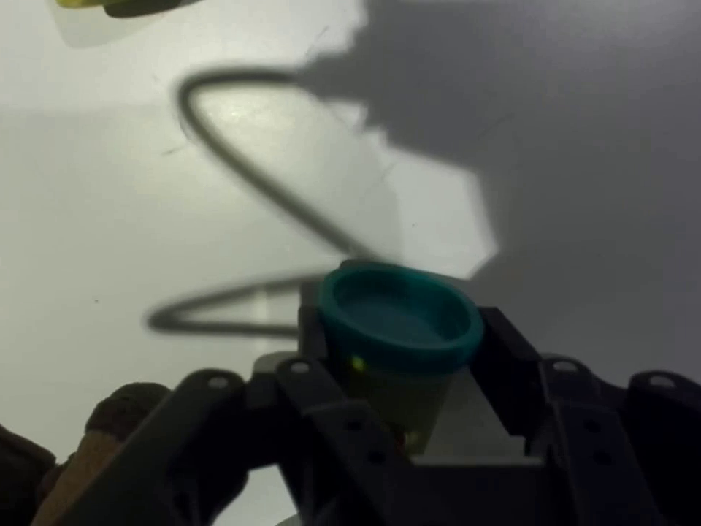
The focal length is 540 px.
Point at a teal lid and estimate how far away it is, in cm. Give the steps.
Pixel: (403, 322)
Opposite edges: (319, 304), (481, 337)
Span in the image = sqrt((481 - 319)^2 + (337 - 304)^2) = 165 px
True span ≈ 4.7 cm
Distance from the camera = focal length * true span / span in the image = 540 * 4.7 / 165 = 15.4 cm
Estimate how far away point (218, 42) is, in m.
0.17
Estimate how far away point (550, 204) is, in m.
0.17
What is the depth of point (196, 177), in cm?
18.3
